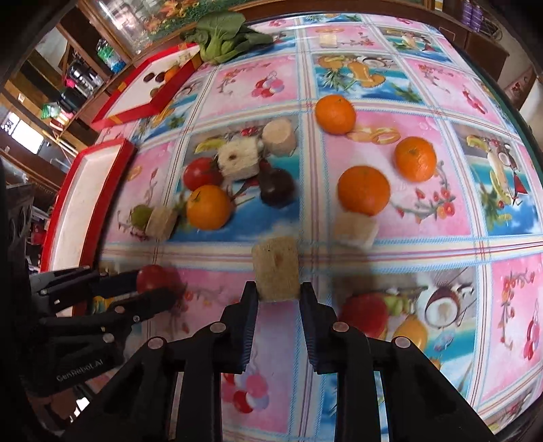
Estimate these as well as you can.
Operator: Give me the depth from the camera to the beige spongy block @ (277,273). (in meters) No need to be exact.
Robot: 0.11 m
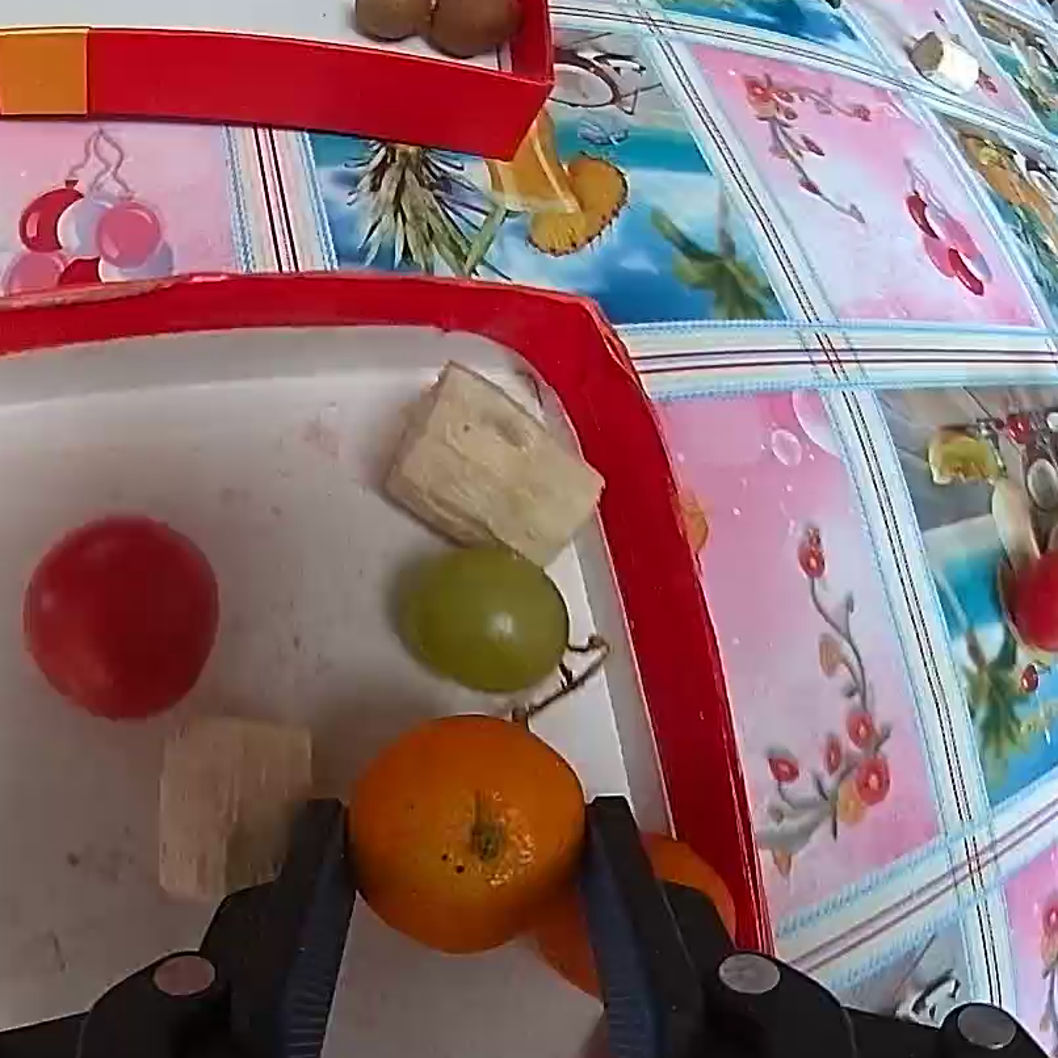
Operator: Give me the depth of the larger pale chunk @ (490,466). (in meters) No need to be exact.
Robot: 0.14 m
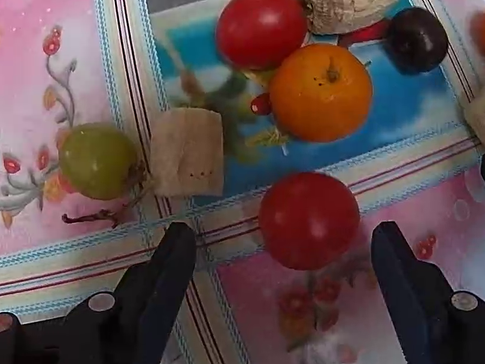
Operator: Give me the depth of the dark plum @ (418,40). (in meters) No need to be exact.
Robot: 0.14 m
